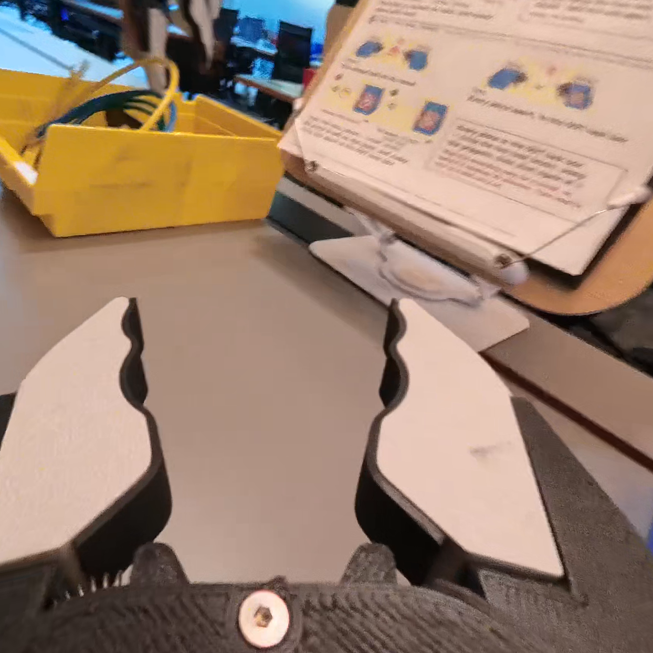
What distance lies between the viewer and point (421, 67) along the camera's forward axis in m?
0.39

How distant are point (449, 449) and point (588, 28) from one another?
1.296ft

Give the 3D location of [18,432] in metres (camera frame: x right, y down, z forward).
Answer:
(-0.058, 0.020, 0.071)

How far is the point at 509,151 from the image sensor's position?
34.9cm

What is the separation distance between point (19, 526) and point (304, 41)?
4.76 metres

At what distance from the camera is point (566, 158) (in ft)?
1.10

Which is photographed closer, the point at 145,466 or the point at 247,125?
the point at 145,466

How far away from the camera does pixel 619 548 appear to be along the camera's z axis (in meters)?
0.07

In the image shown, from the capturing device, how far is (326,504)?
0.23m

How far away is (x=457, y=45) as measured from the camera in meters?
0.38

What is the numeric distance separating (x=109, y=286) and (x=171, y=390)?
0.13 meters

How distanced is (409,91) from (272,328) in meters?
0.24

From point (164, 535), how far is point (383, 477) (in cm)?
15.8

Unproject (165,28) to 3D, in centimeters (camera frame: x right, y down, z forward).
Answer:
(-18.2, -33.1, 44.5)

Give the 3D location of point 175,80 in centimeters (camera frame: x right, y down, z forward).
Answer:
(-16.3, -25.9, 42.4)

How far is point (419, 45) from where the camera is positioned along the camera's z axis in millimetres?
393

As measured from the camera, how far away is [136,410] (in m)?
0.08

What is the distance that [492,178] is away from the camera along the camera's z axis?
350 millimetres

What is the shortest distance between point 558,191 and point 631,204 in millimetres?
43
